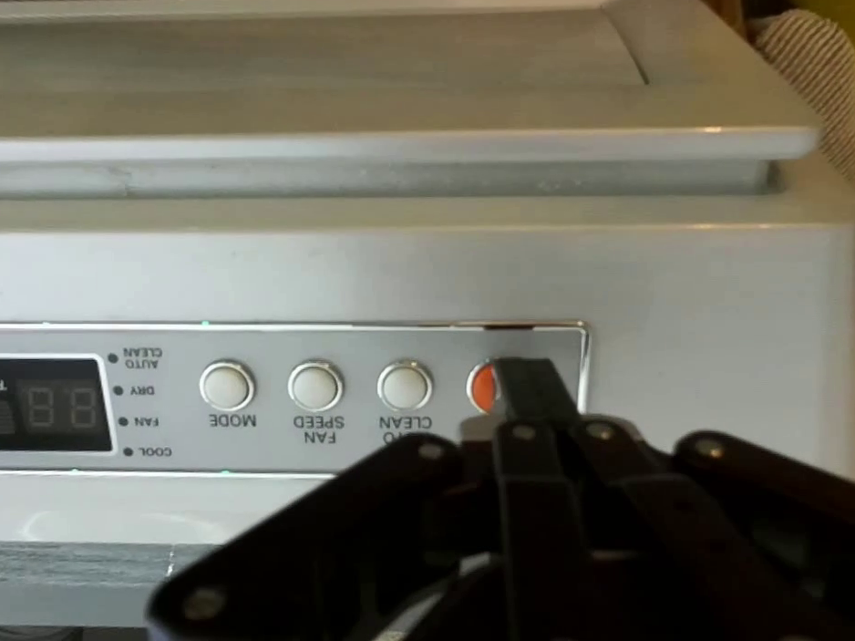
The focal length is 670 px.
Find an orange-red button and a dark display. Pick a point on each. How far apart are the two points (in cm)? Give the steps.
Orange-red button: pixel (480, 388), depth ~ 19.1 cm
Dark display: pixel (38, 407), depth ~ 19.8 cm
Difference across the image ~ 13.0 cm
Depth difference = 19.8 - 19.1 = 0.7 cm
Straight-line distance = sqrt(difference across the image**2 + depth difference**2) = sqrt(13.0**2 + 0.7**2) = 13.0 cm
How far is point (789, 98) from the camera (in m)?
0.189
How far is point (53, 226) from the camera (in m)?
0.183
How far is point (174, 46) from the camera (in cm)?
25.1
